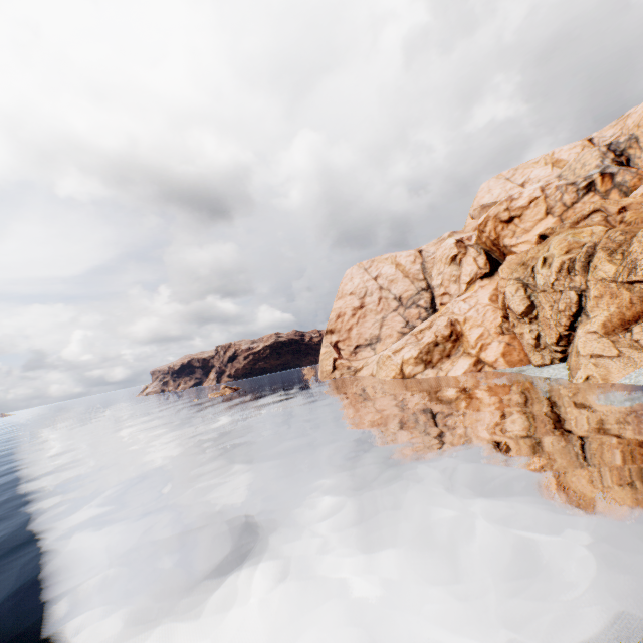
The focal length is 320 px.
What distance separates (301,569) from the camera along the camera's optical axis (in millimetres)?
11852

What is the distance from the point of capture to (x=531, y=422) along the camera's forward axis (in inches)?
856

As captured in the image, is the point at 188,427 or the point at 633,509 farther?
the point at 188,427

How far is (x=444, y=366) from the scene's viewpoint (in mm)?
47625

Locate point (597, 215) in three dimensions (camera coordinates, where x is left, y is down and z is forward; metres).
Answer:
(-34.02, -13.07, 39.66)

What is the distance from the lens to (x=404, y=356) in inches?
2034

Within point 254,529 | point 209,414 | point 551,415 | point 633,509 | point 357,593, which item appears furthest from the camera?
point 209,414

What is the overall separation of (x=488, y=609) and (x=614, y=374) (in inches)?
1090

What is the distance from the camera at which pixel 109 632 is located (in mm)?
10656

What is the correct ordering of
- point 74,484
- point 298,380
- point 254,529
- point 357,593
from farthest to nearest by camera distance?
point 298,380
point 74,484
point 254,529
point 357,593

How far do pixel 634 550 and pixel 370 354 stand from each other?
216 feet

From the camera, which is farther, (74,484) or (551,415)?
(74,484)

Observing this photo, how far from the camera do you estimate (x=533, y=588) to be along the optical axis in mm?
9148

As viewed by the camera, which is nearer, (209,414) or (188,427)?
(188,427)

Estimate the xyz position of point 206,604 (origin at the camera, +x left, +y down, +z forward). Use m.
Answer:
(3.95, 9.70, 11.03)

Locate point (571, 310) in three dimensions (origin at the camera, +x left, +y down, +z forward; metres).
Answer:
(-25.02, -1.06, 32.22)

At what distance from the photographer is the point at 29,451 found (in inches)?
2044

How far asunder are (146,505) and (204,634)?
1332cm

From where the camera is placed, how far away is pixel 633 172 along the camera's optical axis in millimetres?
42875

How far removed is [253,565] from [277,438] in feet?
58.3

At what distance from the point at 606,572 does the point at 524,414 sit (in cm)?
1580

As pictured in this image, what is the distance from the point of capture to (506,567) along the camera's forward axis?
33.1 ft

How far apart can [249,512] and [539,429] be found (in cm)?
1814
